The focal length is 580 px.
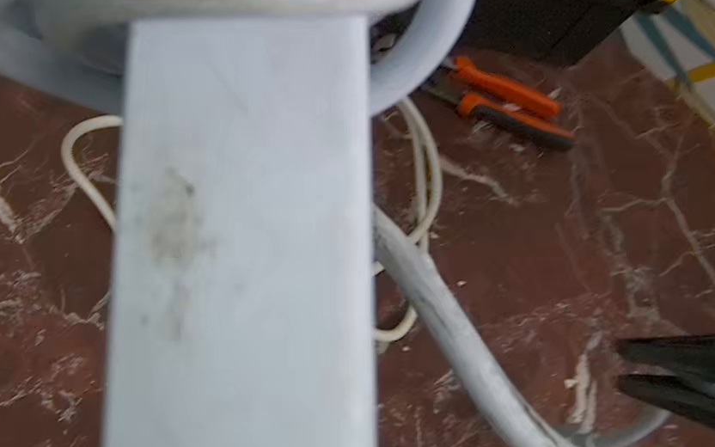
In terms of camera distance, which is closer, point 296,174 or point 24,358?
point 296,174

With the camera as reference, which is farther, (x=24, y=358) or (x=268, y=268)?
(x=24, y=358)

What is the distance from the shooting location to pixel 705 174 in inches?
26.44

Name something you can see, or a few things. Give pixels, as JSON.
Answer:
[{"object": "power strip", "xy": [239, 313]}]

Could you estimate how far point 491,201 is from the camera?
0.56 meters

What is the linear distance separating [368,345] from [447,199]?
491 millimetres

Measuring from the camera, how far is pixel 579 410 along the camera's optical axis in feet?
1.68

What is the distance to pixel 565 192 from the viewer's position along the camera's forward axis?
1.949 feet

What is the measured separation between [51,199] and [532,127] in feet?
1.44

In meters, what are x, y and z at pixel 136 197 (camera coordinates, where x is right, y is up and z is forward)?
(-0.022, 0.002, 0.054)

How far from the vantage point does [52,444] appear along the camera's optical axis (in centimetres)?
35.8

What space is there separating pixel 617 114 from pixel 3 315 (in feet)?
1.99

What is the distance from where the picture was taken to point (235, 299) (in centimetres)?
5.6

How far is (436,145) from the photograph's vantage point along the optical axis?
1.843ft

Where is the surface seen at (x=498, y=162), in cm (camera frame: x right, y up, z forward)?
(12.5, 5.7, 57.9)

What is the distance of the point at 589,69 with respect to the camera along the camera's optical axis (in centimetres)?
67.8
